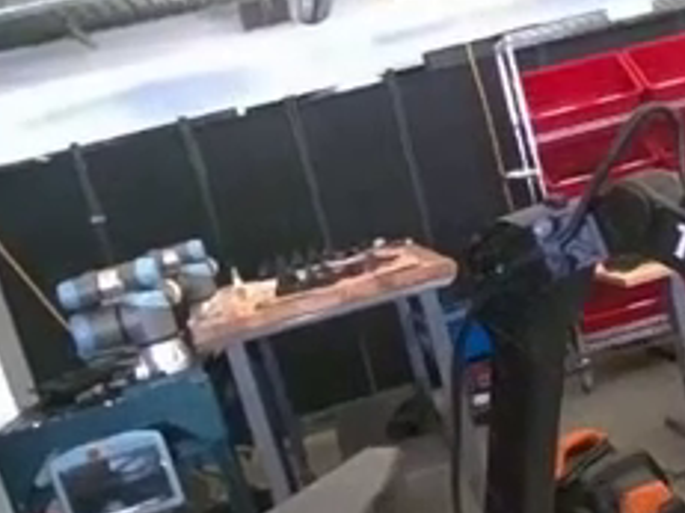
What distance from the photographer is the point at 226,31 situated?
5.15m

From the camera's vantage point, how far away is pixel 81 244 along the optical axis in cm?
464.4

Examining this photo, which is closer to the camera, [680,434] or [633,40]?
[680,434]

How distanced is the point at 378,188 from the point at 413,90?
1.654 feet

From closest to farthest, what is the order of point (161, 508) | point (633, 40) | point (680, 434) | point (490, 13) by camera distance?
point (161, 508) → point (680, 434) → point (633, 40) → point (490, 13)

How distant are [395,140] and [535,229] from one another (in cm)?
413.5

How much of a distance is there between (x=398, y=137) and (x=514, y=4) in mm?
1088

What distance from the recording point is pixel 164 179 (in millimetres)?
4660

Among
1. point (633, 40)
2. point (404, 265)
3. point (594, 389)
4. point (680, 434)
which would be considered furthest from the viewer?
point (633, 40)

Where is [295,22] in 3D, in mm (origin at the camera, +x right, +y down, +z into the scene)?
(-212, -1199, 5133)

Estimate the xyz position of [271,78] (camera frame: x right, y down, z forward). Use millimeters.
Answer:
(-333, -907, 5129)

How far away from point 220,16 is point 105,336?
2847 millimetres

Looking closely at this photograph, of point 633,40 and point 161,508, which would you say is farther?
point 633,40

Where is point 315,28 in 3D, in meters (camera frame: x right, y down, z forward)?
(-0.107, -1.172, 5.126)

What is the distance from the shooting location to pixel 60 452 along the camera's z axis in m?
2.58

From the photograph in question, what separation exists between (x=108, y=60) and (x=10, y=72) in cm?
46.8

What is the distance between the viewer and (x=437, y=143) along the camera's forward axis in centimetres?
463.3

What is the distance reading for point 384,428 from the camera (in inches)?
137.51

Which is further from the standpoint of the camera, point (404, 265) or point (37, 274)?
point (37, 274)

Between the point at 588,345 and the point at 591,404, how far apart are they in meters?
0.35

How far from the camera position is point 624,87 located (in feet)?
14.24

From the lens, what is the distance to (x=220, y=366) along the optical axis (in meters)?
2.80

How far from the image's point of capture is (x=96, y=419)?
258.8 cm
